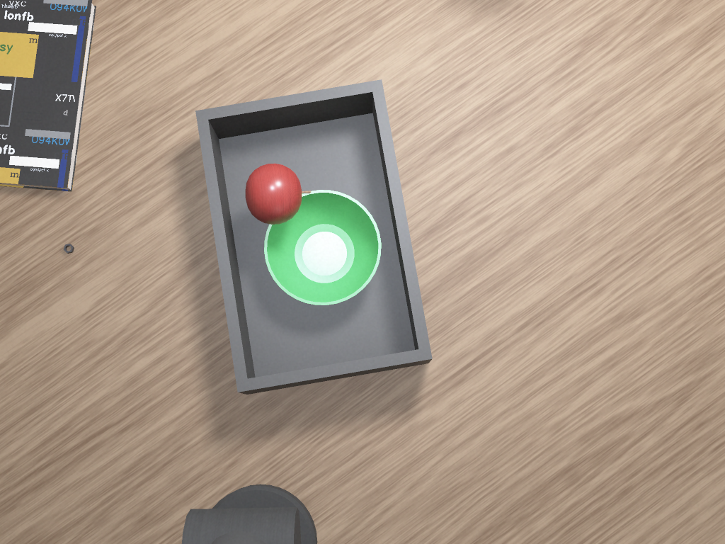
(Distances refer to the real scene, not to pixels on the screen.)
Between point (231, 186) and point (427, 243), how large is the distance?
0.23 metres

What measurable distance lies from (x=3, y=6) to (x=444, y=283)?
0.59 m

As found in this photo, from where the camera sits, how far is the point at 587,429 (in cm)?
106.5

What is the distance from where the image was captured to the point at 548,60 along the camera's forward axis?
44.46 inches

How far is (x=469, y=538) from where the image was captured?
1049 millimetres

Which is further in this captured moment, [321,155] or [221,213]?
[321,155]

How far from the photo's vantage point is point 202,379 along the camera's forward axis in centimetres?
107.9

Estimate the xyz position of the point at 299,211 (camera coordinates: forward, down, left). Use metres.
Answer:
(1.079, -0.066, 0.069)

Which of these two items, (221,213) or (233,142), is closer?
(221,213)

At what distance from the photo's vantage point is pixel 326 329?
1083mm

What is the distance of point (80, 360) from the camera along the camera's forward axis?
108.4 centimetres

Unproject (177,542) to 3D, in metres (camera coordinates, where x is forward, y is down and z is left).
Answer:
(1.053, 0.287, 0.197)

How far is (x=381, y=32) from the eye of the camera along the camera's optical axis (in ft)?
3.73

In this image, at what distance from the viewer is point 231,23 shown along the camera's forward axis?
3.744 ft

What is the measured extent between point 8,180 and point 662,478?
78.2 centimetres

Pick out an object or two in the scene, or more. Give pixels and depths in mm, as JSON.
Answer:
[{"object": "bowl", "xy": [324, 248], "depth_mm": 1092}]

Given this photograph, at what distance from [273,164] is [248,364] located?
20.9 cm
